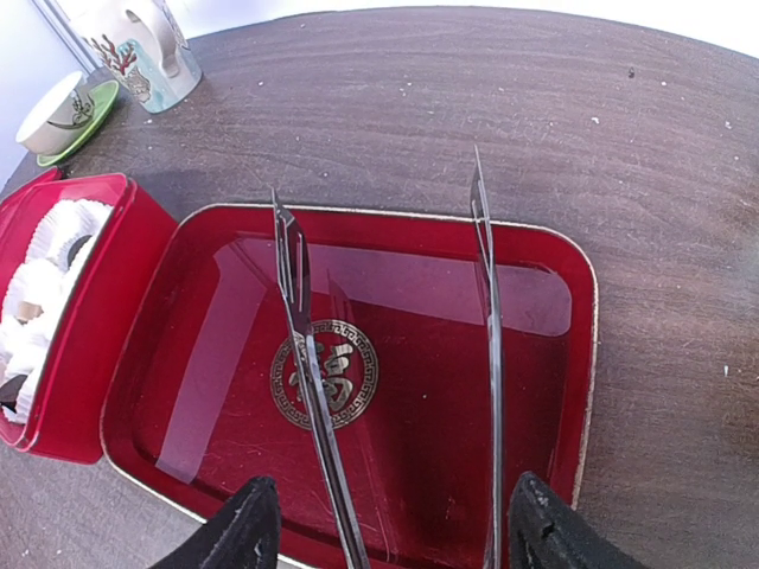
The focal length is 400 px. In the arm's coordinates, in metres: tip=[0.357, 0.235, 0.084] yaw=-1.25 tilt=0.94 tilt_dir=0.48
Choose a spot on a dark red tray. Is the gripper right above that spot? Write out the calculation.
Dark red tray: at (214, 391)
Where the gripper would land: (428, 492)
Offset right in the image: about -0.110 m
Offset up in the image: about 0.048 m
Image right, in the arm's axes = (cos(yaw), sin(yaw)) = (cos(-1.25), sin(-1.25)) = (0.315, -0.949)
Image up, in the arm's axes = (-sin(yaw), cos(yaw)) = (0.949, 0.315)
Move = offset right * image right + offset up * image up = -0.110 * (0.315, -0.949) + 0.048 * (0.949, 0.315) = (0.011, 0.120) m
Goal = tip + move = (0.357, 0.235) + (0.011, 0.120) = (0.368, 0.355) m
Distance to move = sqrt(0.011^2 + 0.120^2) = 0.121 m
Lined up (within 0.02 m)? 0.121 >= 0.02, so no
